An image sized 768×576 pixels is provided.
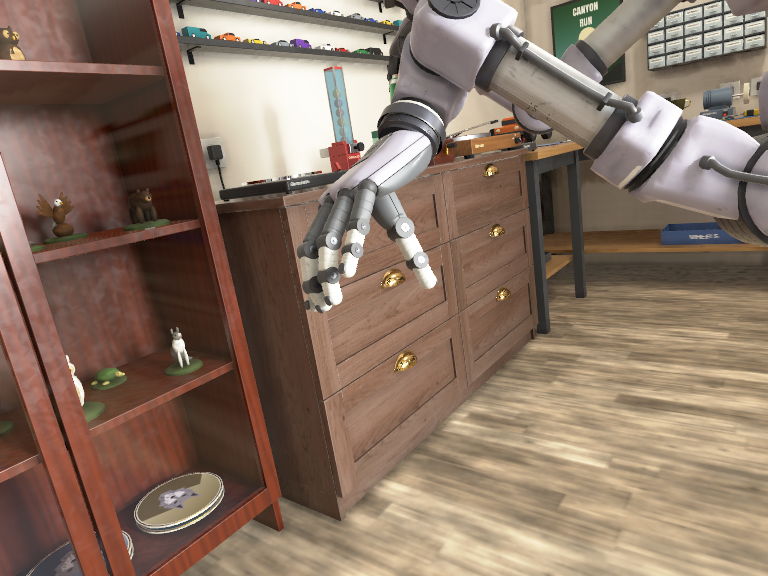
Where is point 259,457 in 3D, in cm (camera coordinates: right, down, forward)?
(-28.7, 39.0, 119.2)

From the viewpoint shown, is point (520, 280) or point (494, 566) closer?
point (494, 566)

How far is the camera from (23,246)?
810 millimetres

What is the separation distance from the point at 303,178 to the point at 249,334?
16.22 inches

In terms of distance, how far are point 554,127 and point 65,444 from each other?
0.92 m

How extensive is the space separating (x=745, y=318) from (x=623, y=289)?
25.63 inches

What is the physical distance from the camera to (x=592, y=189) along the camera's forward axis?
3169 mm

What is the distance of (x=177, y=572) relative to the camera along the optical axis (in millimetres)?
1035

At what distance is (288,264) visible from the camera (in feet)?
3.69

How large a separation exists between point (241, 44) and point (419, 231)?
0.73m

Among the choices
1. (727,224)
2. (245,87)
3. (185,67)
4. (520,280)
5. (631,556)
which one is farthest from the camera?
(520,280)

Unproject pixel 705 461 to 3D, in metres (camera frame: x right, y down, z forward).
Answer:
(0.800, 0.432, 1.289)

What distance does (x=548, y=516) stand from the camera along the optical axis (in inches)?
46.71

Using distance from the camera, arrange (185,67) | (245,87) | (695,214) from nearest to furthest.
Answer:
(185,67) < (245,87) < (695,214)

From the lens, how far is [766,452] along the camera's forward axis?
50.66 inches

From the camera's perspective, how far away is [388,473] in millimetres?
1442

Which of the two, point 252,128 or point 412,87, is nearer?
point 412,87

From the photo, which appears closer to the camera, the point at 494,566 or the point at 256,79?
the point at 494,566

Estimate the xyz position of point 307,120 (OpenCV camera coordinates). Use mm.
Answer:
(-258, -565, 1748)

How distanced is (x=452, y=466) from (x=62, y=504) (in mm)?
928

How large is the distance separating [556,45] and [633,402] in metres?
2.30

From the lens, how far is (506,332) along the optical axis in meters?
1.97

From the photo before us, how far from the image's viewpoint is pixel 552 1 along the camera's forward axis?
300.8 cm
